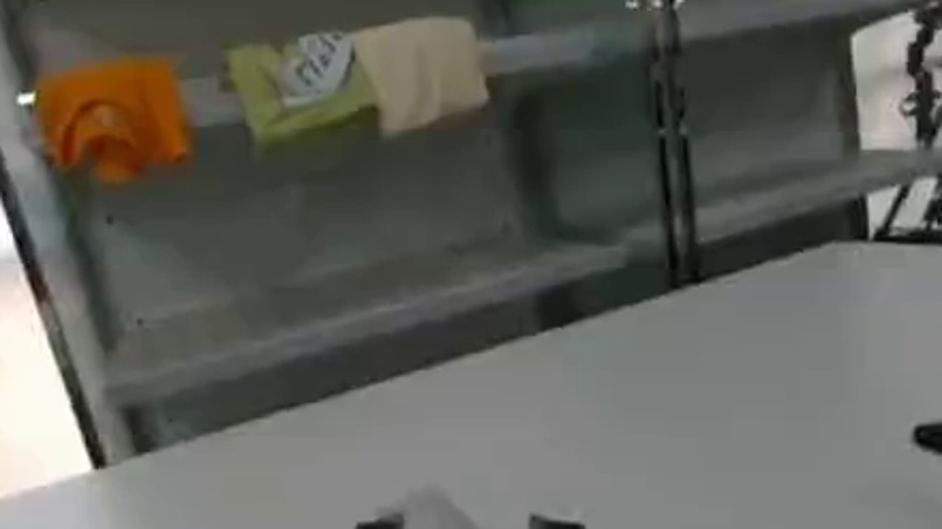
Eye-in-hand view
I'm about to grab the cloth at pixel (112, 116). How wide is it? Answer in centimetres.
Answer:
18.1
Camera distance of the cloth at pixel (112, 116)? Answer in centimetres.
Answer:
93.8
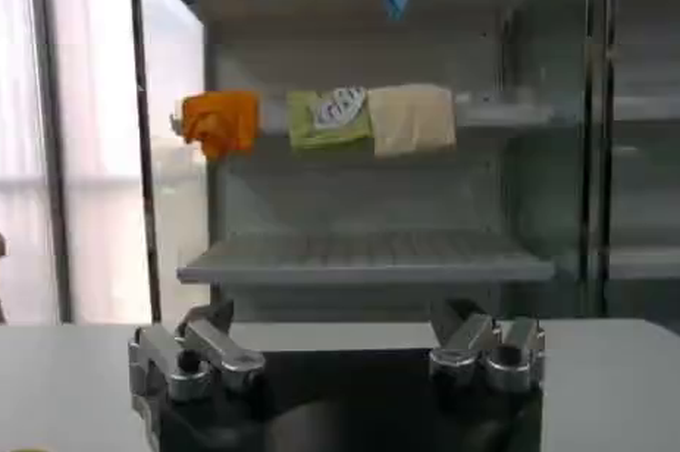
Camera distance of the cloth at pixel (411, 107)? Answer in centimetres.
Answer:
112.2
